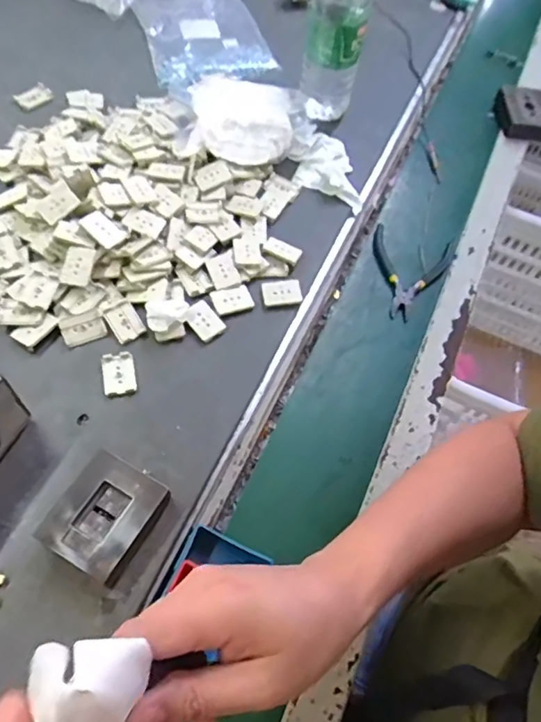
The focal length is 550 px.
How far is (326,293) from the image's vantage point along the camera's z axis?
1.952 feet

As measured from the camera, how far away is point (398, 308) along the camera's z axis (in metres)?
0.603

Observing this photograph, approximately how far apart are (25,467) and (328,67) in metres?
0.516

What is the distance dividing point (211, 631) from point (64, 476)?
0.837 feet

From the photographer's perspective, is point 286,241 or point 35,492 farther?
point 286,241

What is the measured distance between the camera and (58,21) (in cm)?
66.5

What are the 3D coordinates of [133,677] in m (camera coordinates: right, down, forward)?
(-0.053, 0.122, 0.213)

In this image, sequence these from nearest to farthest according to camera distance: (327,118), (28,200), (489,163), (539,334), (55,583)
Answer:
1. (55,583)
2. (28,200)
3. (327,118)
4. (489,163)
5. (539,334)

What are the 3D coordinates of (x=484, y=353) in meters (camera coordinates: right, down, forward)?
(0.444, -0.017, 1.151)

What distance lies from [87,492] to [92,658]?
0.725ft

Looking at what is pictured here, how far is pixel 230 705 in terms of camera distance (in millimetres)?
237

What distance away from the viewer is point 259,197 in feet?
1.947

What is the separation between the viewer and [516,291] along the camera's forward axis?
1040 mm

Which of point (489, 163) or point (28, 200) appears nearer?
point (28, 200)

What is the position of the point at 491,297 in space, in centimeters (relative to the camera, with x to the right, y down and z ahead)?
(42.3, -12.2, 106.1)

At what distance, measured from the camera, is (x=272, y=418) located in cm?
54.1

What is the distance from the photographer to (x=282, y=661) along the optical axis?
0.815 ft

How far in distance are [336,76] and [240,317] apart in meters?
0.311

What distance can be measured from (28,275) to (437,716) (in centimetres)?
49.4

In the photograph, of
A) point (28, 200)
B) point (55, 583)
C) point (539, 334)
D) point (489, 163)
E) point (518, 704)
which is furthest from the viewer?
point (539, 334)

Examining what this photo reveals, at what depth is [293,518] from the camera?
19.35 inches

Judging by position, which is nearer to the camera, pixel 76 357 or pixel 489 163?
pixel 76 357
